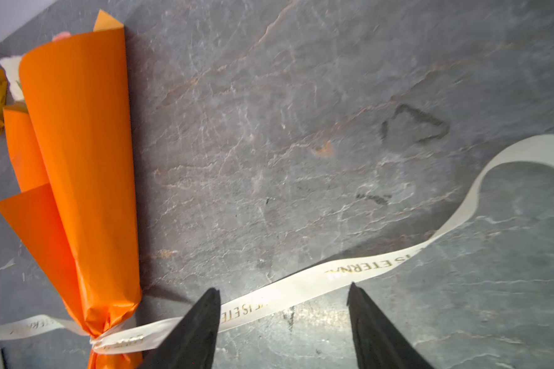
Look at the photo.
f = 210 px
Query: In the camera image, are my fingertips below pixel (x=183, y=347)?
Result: No.
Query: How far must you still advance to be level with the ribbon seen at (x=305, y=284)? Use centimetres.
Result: Close to 8.0 cm.
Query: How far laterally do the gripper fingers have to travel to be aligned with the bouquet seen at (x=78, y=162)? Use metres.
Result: 0.215 m to the left, roughly.
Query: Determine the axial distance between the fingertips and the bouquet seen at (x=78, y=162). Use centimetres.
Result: That'd be 14.8 cm.
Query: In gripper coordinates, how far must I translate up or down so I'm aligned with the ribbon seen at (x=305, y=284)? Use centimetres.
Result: It's 9.2 cm down.
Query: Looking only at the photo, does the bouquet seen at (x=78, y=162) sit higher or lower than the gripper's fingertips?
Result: The bouquet seen at (x=78, y=162) is higher in the photo.
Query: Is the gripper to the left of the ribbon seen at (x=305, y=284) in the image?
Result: Yes
